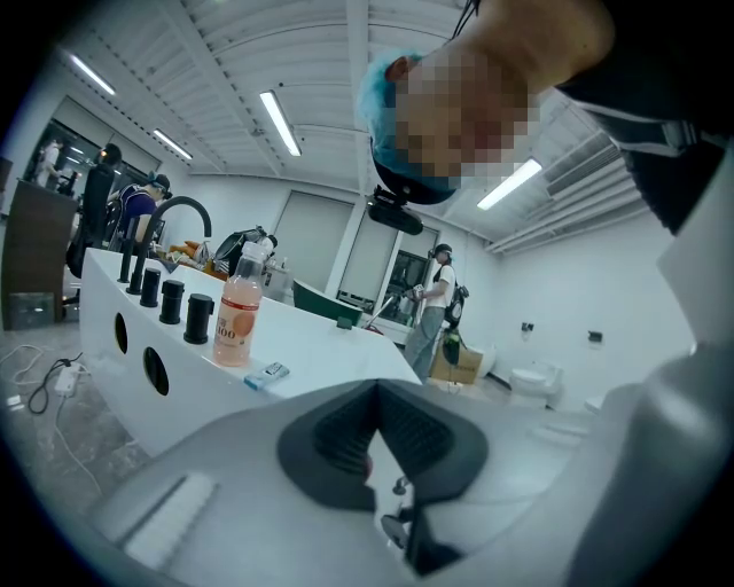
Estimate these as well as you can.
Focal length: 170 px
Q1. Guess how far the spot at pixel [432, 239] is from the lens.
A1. The spot at pixel [432, 239] sits about 3.40 metres away.

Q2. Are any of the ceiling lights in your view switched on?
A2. Yes, several are on.

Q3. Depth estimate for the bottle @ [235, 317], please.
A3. It's about 0.22 metres away.

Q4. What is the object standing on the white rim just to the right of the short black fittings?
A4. It is a clear plastic bottle of pinkish-orange drink.

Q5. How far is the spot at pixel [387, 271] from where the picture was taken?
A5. Depth: 3.22 metres.

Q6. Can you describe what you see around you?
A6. I'm in a bright white room with strip lights on the ceiling, and a white tub with black fittings is in front of my gripper. A person in a blue hair covering and a dark cap leans in from above, and other people are working in the background. A toilet stands by the wall on the right.

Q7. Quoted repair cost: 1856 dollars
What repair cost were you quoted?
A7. The quoted repair cost is 1856 dollars.

